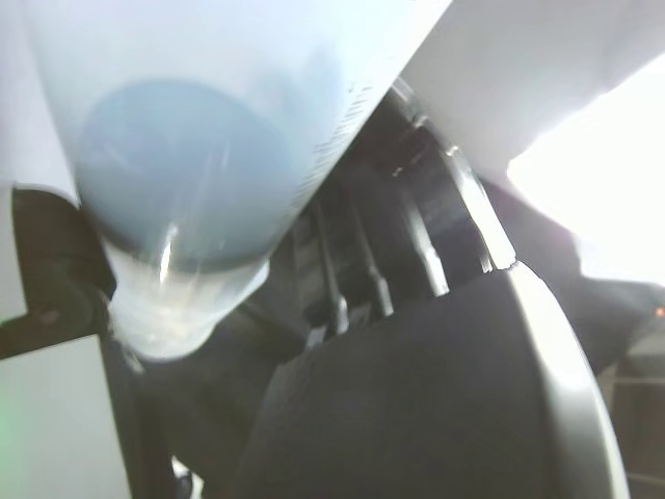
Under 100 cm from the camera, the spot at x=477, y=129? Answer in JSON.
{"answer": true}
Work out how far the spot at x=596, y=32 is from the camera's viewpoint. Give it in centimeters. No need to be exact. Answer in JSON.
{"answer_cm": 38}
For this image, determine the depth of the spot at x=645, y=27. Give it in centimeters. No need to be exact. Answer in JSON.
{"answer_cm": 36}
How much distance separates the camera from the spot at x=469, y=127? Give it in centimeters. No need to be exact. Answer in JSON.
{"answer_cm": 53}
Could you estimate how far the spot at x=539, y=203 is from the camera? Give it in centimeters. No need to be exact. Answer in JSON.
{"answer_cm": 61}
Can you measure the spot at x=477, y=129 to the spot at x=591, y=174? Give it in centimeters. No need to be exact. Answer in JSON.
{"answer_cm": 20}
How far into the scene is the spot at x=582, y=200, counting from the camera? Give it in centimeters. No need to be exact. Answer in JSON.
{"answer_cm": 58}
